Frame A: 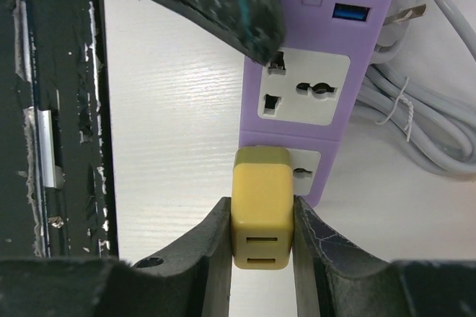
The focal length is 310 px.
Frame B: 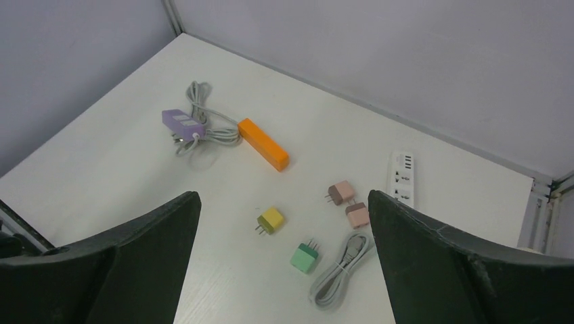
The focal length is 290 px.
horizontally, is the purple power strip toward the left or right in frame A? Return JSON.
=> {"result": "right"}
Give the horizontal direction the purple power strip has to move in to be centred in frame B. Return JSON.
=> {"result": "right"}
